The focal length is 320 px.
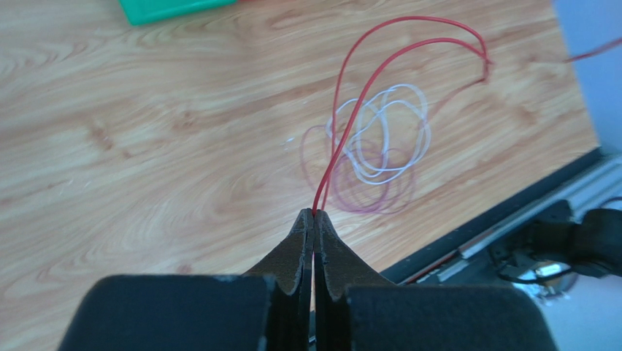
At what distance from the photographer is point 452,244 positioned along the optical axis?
481 mm

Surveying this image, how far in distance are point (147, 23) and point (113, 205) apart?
20.8 centimetres

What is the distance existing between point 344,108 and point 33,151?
35.3 centimetres

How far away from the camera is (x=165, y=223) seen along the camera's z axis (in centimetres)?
35.1

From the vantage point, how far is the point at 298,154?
0.406m

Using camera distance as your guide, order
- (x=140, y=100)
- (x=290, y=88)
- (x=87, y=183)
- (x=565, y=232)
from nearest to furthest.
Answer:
(x=87, y=183) → (x=140, y=100) → (x=290, y=88) → (x=565, y=232)

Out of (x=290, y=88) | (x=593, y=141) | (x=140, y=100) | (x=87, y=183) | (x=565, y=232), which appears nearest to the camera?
(x=87, y=183)

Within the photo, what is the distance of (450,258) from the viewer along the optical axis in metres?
0.478

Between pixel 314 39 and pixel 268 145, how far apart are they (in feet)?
0.527

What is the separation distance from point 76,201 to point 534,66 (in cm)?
71.9

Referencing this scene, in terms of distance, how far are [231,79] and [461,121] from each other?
353 millimetres

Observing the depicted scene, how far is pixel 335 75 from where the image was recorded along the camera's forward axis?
1.413 ft

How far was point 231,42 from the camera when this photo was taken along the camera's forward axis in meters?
0.387

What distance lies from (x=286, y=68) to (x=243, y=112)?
8.3 cm

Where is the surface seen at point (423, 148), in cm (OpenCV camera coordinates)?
(16.1, -4.4, 47.0)

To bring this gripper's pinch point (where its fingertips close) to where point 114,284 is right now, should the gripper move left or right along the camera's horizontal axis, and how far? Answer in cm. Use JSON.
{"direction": "left", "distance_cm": 2.0}

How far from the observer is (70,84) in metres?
0.329

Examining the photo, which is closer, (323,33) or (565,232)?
(323,33)

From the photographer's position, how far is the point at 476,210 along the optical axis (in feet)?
1.628

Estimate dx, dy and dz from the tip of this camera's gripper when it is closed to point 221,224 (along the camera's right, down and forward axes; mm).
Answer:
(-110, 36, 221)

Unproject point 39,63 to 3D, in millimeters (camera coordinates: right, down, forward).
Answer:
(-286, -118, 322)

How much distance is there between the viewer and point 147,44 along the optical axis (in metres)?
0.356

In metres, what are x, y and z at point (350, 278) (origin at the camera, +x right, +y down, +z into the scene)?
(0.008, 0.023, 0.073)

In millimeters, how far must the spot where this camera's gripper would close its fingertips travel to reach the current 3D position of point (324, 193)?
262

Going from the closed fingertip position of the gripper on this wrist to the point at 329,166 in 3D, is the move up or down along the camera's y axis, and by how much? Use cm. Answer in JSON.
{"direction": "up", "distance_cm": 3.3}

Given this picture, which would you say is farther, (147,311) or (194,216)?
(194,216)

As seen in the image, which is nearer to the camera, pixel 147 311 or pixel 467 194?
pixel 147 311
